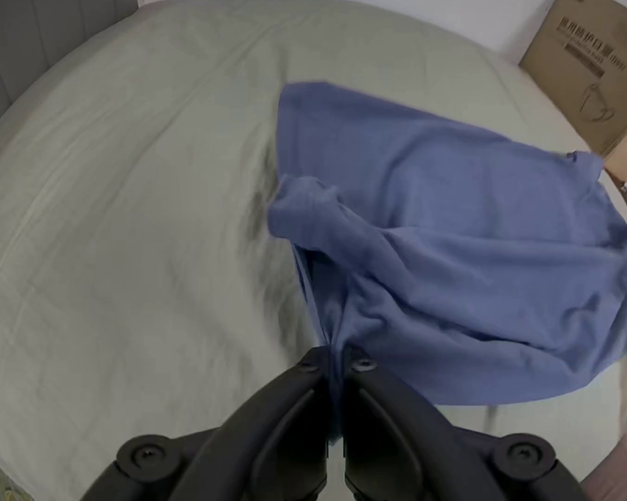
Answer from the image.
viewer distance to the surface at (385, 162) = 21.4 cm
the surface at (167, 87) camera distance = 24.5 cm
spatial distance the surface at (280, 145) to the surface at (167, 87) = 18.3 cm
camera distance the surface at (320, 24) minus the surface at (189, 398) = 27.4 cm
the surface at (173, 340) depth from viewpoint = 13.9 cm
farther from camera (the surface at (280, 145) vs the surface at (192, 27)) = The surface at (192, 27)
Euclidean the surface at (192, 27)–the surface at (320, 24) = 25.9 cm
